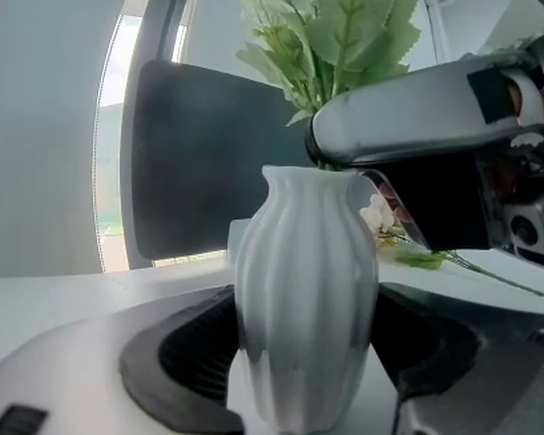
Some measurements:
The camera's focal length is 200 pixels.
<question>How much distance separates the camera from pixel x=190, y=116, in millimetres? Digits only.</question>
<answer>213</answer>
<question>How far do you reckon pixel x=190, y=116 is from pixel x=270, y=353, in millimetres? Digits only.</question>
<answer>240</answer>
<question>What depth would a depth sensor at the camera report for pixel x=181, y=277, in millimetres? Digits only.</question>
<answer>237</answer>
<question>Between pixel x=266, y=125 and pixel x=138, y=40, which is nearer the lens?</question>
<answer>pixel x=266, y=125</answer>
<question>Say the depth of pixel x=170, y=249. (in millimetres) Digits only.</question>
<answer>239</answer>
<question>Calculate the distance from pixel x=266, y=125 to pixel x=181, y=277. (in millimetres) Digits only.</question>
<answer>228</answer>
